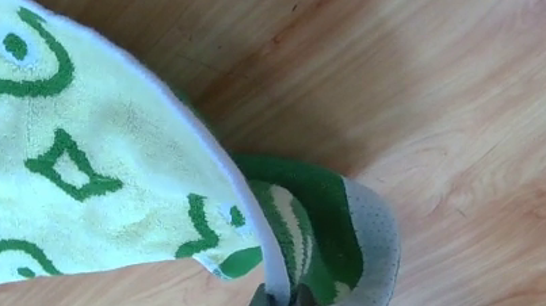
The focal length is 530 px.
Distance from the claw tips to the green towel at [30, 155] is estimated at 0.16 m.
